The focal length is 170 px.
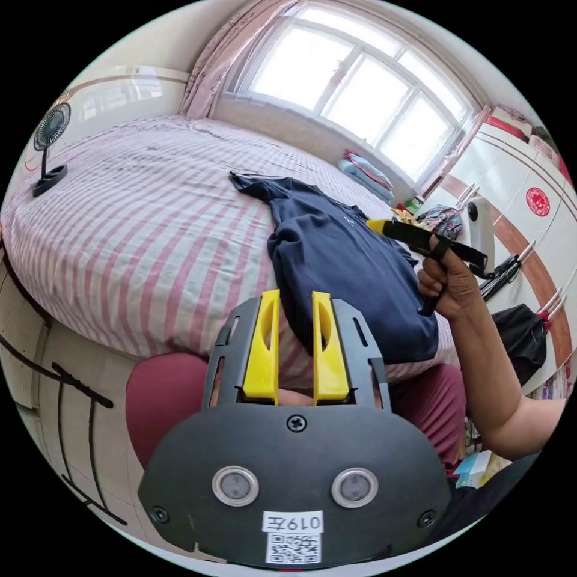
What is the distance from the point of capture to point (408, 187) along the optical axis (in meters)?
1.554

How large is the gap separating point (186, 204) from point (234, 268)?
6.73 inches

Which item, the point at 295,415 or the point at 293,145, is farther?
the point at 293,145

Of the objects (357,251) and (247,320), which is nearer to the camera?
(247,320)

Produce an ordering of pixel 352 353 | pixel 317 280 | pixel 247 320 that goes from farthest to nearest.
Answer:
pixel 317 280
pixel 247 320
pixel 352 353

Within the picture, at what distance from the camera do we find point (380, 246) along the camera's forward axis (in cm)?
47.0

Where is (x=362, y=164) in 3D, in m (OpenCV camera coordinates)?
(0.609, -1.105, 1.135)

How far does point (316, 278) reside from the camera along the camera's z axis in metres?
0.249

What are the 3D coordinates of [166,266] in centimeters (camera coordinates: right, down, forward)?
(-14.3, -3.1, 16.0)

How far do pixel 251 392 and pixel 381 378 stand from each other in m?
0.056

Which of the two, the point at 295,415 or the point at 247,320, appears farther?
the point at 247,320

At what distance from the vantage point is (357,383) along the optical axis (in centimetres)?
6.3

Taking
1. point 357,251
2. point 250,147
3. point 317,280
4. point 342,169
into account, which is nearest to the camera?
point 317,280

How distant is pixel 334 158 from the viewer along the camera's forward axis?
1402 millimetres

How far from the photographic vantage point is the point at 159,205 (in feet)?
0.680

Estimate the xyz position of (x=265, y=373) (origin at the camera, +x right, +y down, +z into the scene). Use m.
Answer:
(-0.011, 0.034, 0.068)

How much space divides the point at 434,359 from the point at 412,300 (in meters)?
0.171

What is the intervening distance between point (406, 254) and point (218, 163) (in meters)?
0.728

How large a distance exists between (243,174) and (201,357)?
0.491 meters

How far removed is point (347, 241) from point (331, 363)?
359 mm

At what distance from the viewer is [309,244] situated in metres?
0.301

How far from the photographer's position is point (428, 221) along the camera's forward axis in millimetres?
1218

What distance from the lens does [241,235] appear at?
0.814ft
